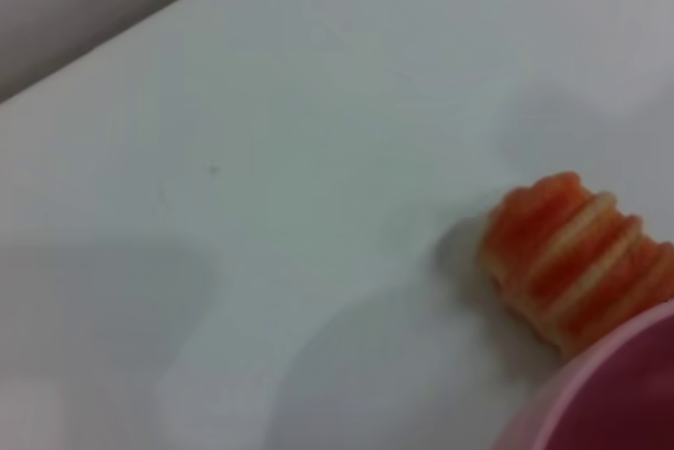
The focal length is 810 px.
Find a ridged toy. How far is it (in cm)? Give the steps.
Location: (581, 264)
Opposite edges: (525, 319), (625, 214)
Size in the image = sqrt((625 - 525)^2 + (319 - 214)^2) = 145 px
Real size ≈ 5.4 cm
Depth = focal length * real size / size in the image = 810 * 5.4 / 145 = 30.2 cm
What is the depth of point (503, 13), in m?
0.393
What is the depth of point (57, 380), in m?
0.296
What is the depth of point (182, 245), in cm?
32.5
